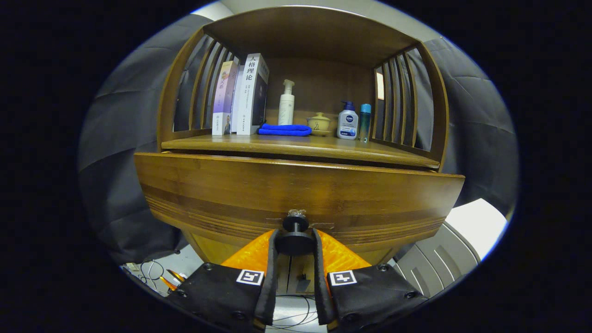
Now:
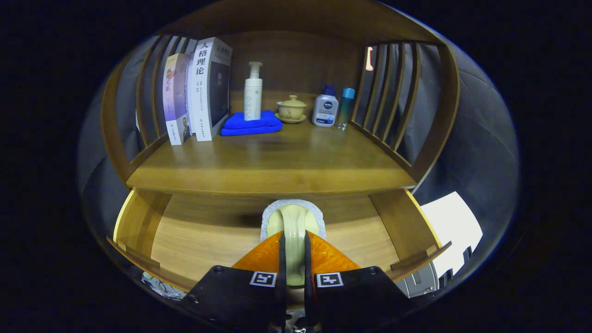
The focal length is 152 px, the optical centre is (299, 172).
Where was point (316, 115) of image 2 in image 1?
[340, 128]
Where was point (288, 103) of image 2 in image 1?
[316, 117]
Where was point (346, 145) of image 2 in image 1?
[368, 145]
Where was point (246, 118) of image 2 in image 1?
[280, 124]
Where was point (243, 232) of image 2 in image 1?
hidden
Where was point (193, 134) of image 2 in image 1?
[232, 132]
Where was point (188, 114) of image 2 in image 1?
[232, 112]
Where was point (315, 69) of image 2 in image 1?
[337, 92]
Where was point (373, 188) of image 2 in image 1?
[397, 157]
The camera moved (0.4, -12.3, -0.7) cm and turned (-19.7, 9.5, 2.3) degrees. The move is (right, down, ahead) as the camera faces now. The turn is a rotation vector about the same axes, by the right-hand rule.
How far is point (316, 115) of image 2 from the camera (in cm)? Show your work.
In image 1: (340, 128)
Lens distortion: too large to triangulate
Estimated depth: about 37.3 cm
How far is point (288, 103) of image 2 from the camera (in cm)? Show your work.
In image 1: (316, 117)
Lens distortion: too large to triangulate
Estimated depth: about 34.3 cm
